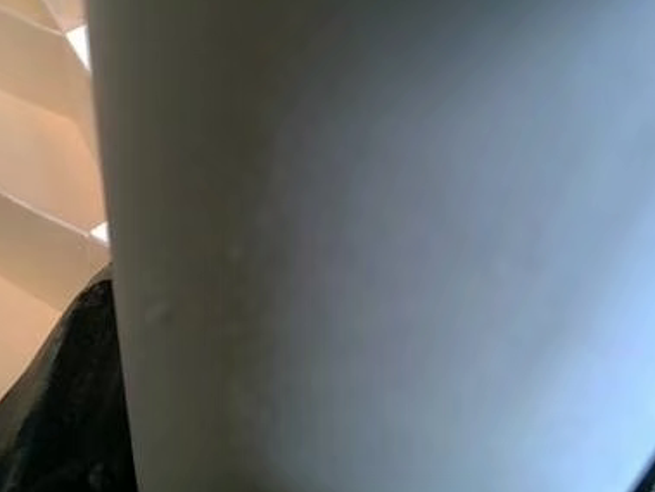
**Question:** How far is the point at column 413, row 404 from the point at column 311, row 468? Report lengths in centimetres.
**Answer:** 0.9 centimetres.

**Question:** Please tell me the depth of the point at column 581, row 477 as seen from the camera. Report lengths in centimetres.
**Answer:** 5.9 centimetres.

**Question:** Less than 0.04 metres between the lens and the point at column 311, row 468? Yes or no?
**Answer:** No.

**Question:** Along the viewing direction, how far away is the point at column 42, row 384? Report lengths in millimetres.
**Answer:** 63 millimetres.

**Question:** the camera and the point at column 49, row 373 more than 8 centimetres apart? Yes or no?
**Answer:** No.

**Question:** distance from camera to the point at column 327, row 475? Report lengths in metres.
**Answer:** 0.055 metres.

